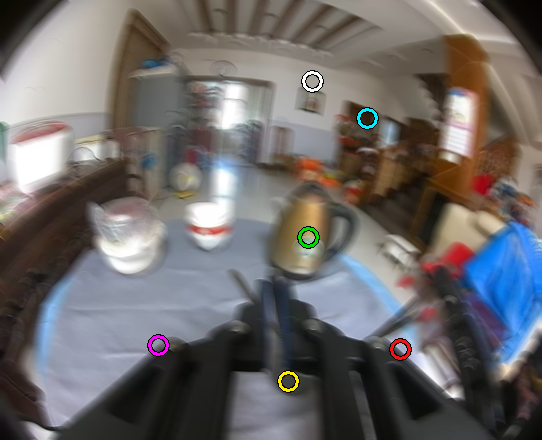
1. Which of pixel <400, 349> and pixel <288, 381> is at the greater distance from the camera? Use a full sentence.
Ranking pixel <400, 349> and pixel <288, 381> by depth, the farther comes out as pixel <400, 349>.
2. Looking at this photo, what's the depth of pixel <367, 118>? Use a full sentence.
Pixel <367, 118> lies at roughly 429.5 cm from the camera.
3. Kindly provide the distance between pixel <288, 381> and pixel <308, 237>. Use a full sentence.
The direct distance between pixel <288, 381> and pixel <308, 237> works out to 30.8 cm.
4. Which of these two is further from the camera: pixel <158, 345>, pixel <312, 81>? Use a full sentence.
Between pixel <158, 345> and pixel <312, 81>, the greater distance from the camera belongs to pixel <312, 81>.
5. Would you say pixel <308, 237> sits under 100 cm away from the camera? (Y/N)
Y
